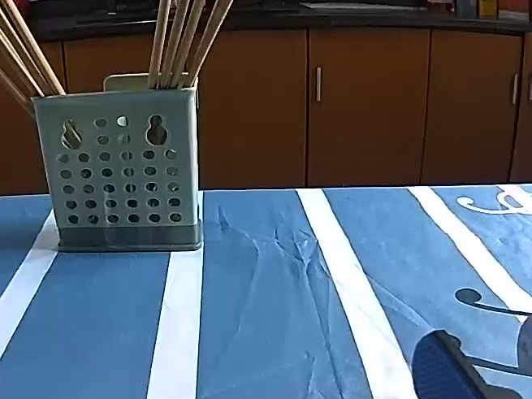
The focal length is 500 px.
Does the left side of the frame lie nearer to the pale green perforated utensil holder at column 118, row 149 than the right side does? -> yes
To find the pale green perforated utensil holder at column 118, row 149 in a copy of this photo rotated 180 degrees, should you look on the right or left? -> right
